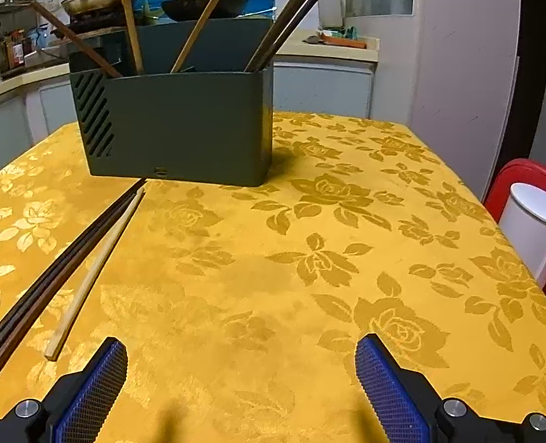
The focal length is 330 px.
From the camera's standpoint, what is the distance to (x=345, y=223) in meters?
0.280

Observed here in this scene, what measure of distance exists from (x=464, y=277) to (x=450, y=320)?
0.177 feet

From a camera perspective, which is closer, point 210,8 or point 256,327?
point 256,327

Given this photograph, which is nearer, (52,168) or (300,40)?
(52,168)

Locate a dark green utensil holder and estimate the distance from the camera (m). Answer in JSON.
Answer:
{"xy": [177, 119], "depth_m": 0.298}

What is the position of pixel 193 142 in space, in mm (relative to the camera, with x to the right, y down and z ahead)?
(-76, -77, 310)

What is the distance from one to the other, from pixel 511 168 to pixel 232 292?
679 mm

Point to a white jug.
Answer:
(541, 235)

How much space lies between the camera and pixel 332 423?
5.35 inches

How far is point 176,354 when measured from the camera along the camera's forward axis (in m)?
0.165

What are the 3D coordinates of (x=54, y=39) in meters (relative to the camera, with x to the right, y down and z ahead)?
(-0.980, -0.894, 1.133)

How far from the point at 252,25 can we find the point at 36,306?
0.298 metres

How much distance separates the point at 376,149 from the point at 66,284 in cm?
40.2

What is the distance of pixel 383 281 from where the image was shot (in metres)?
0.222

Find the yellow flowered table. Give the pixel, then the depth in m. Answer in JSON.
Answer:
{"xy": [298, 278], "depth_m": 0.221}

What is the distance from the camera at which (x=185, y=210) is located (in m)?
0.288

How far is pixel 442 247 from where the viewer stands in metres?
0.260

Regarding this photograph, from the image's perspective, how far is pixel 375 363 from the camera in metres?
0.100

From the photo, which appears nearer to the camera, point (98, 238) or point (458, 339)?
point (458, 339)

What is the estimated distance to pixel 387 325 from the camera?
18.8cm
